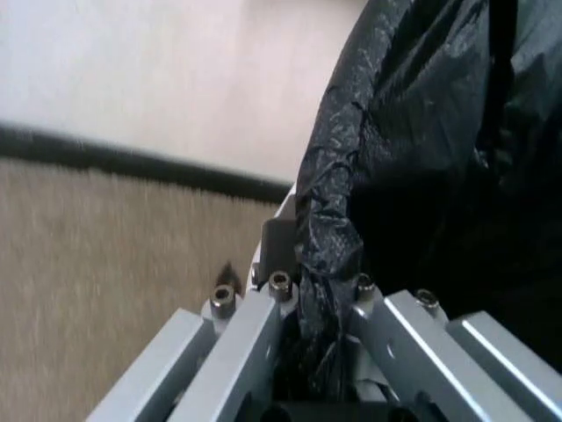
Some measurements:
Any idea how far the surface at 3,268 is from the surface at 256,72? No need to be exact.
39 cm.
Estimate the extra distance from the camera to the surface at 169,215 compared with the surface at 3,268. No need to be exact.
13 cm.
Range to the surface at 286,141? No need to be exact.
50 cm.
